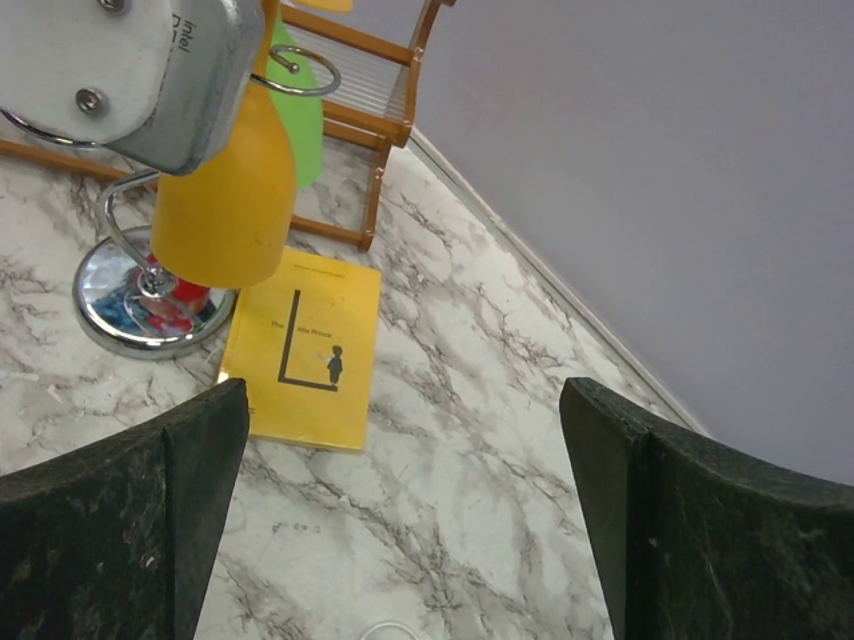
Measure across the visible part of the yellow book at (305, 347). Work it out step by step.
Actual size ≈ 14.6 cm
Endpoints: (229, 338), (372, 356)
Apparent size = sqrt((372 - 229)^2 + (356 - 338)^2) = 144 px
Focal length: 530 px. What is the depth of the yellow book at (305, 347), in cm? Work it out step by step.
Distance from the camera = focal length * actual size / apparent size = 530 * 14.6 / 144 = 53.7 cm
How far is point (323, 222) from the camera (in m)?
0.643
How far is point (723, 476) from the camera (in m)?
0.077
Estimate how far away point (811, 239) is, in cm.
51.7
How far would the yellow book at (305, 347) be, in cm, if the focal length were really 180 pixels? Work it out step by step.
Distance from the camera = focal length * actual size / apparent size = 180 * 14.6 / 144 = 18.2 cm
